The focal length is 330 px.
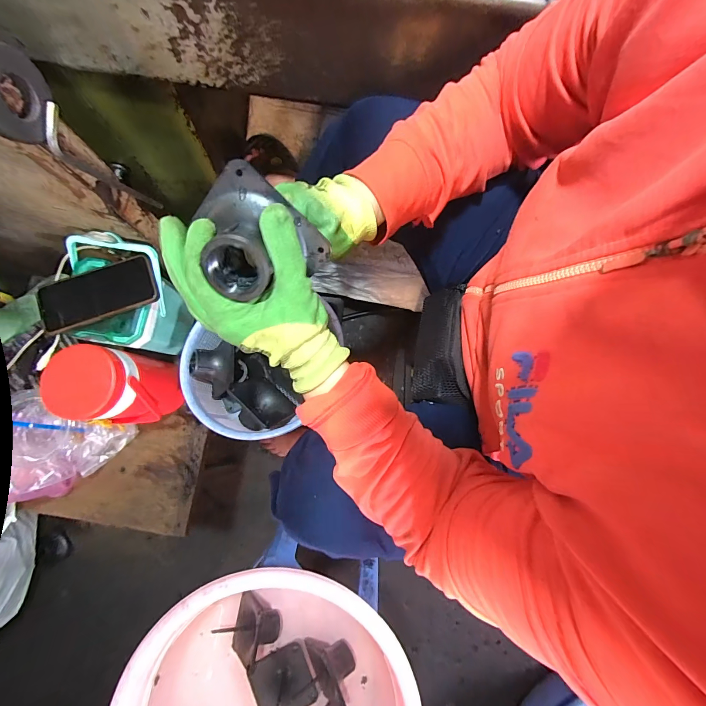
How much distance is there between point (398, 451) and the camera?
0.270m

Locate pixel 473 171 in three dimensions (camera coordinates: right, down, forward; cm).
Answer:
(11.9, -17.8, 32.1)

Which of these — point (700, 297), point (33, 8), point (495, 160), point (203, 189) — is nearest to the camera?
point (700, 297)

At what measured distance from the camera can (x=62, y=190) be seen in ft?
1.332

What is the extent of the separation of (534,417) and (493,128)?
0.274 metres

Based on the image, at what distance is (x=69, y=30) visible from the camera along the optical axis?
40.9cm

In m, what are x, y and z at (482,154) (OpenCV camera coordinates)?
(0.124, -0.191, 0.314)

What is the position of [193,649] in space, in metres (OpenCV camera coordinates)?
(-0.262, 0.489, 0.538)

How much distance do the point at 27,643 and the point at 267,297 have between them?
1591mm

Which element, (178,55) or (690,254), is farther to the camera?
(178,55)

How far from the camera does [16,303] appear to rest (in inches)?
23.95

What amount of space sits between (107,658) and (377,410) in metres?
1.650

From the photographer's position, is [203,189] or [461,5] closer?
[461,5]

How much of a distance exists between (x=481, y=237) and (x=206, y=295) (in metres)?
0.329

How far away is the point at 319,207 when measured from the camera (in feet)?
0.826

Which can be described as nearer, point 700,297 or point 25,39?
point 700,297

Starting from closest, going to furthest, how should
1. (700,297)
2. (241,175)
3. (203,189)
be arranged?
(700,297), (241,175), (203,189)

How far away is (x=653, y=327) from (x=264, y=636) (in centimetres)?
66.7

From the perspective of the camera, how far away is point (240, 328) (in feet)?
0.780

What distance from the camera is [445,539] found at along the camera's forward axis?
0.247 m

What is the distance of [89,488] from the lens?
61.0cm

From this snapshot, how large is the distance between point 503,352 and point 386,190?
0.174 meters

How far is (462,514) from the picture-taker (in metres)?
0.239
